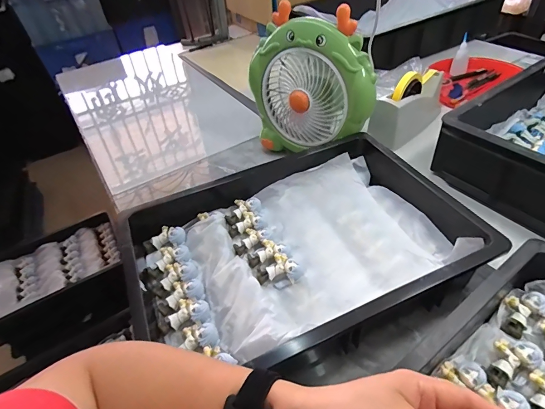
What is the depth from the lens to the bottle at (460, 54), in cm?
92.8
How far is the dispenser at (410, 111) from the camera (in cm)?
74.9
